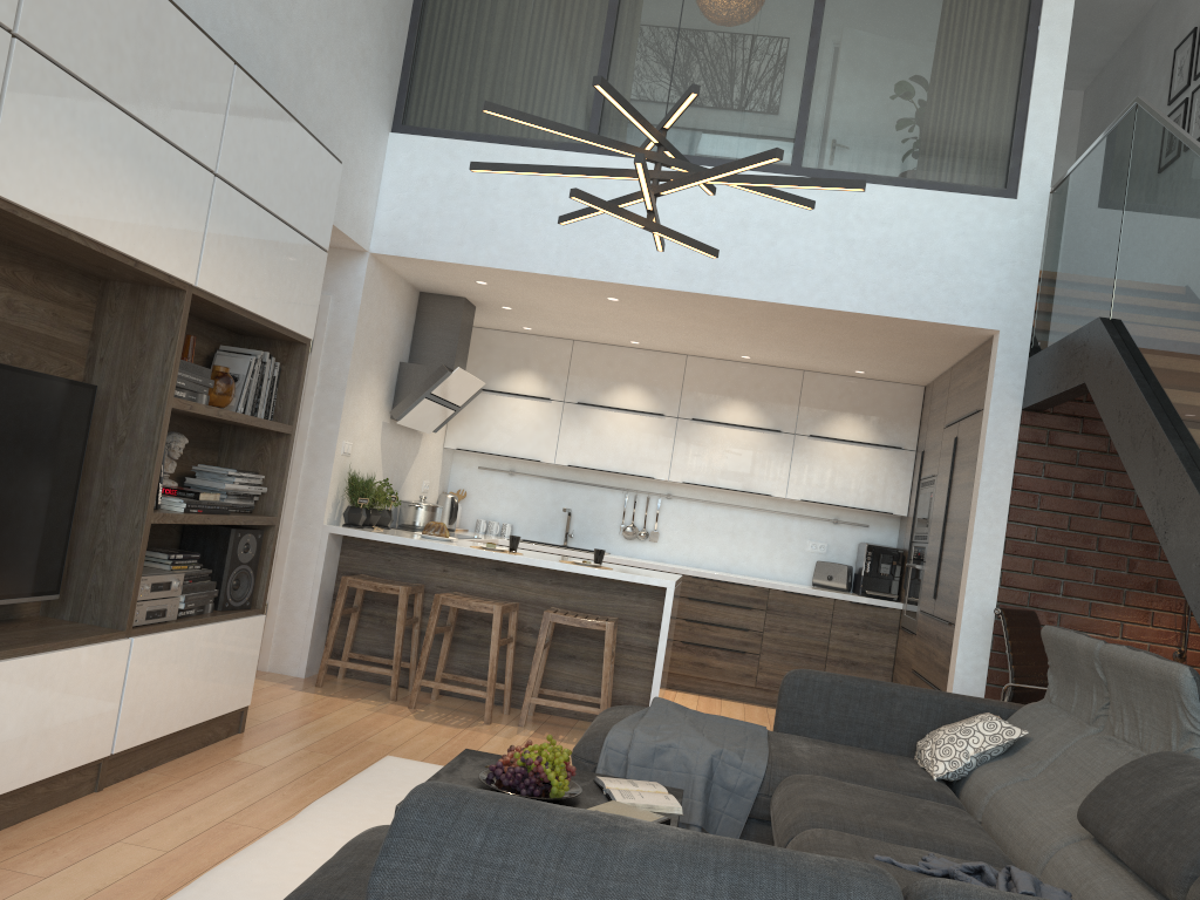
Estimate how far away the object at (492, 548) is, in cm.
584.6
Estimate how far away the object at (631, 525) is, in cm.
792.5
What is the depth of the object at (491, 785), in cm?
292.5
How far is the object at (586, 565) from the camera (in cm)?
574.6
